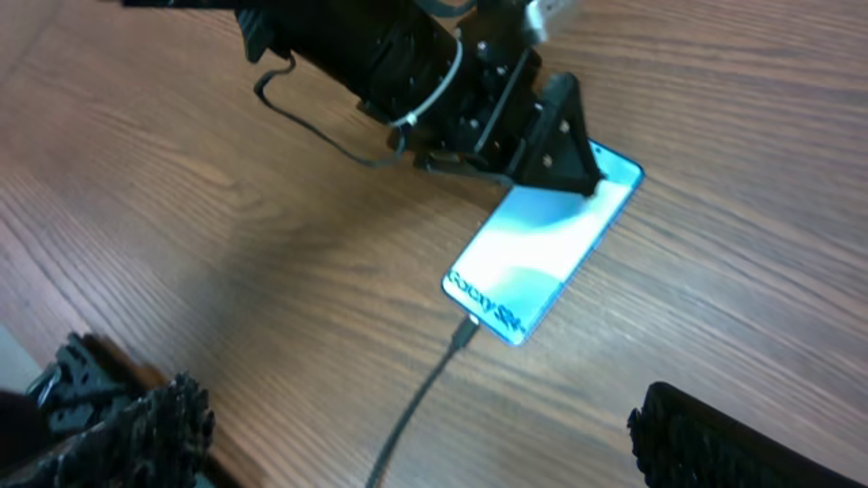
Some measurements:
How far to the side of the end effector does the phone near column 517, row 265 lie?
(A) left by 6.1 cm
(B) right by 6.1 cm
(B)
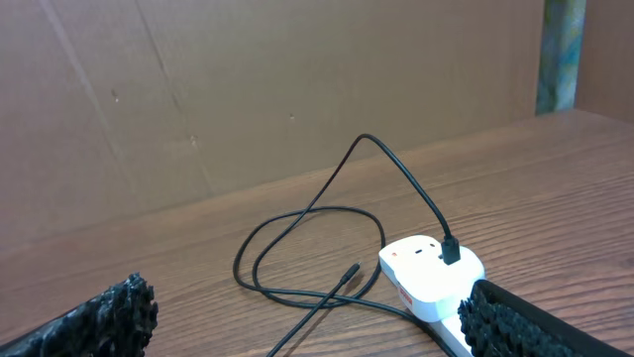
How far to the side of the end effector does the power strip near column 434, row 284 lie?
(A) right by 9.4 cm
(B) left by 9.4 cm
(A)
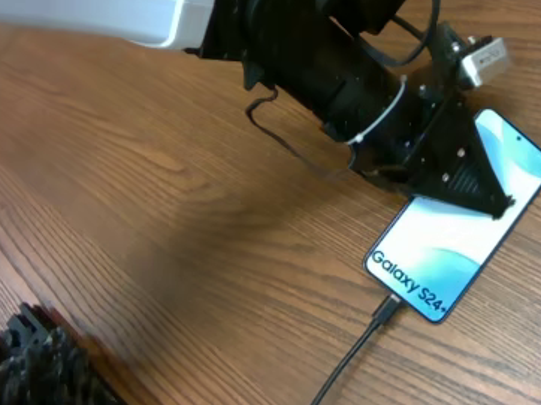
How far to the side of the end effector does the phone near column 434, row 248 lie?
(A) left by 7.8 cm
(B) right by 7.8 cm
(B)
